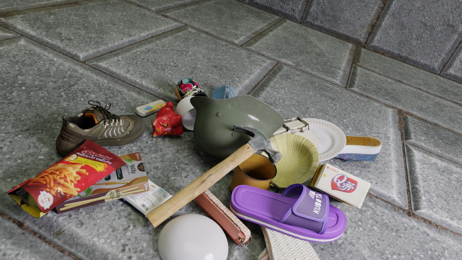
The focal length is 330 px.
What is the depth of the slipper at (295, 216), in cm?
73.6
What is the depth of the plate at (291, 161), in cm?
94.9
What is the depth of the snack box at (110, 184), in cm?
73.0
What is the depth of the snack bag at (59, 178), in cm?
69.1
